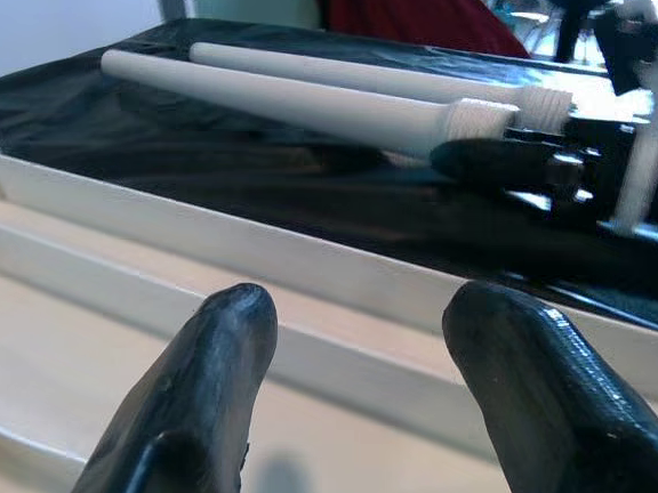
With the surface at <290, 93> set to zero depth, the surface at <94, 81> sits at 0.131 metres.
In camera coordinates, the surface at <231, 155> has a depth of 0.337 metres.
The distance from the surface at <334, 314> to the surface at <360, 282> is 0.020 metres.
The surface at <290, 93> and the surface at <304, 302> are 0.188 metres apart.
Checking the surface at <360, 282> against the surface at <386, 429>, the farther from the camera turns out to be the surface at <360, 282>.
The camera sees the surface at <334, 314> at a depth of 0.209 metres.
